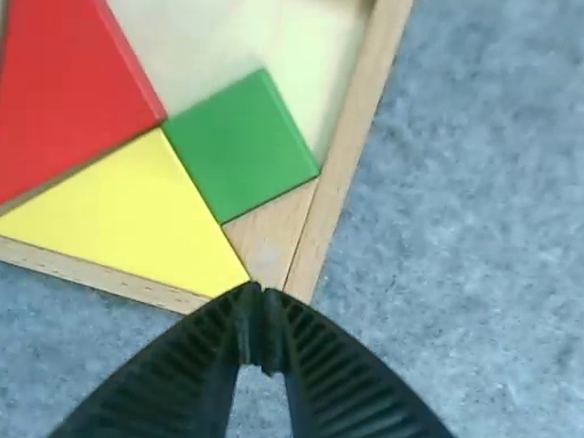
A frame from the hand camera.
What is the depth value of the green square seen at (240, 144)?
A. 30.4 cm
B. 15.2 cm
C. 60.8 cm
B
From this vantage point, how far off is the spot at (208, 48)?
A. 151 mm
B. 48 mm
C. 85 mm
A
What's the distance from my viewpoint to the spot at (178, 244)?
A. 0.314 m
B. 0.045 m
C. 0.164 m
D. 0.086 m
C
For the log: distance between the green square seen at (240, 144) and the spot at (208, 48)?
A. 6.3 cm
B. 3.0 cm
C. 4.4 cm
B
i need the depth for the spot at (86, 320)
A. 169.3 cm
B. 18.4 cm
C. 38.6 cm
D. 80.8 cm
B
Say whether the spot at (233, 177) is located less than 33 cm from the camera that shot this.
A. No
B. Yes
B
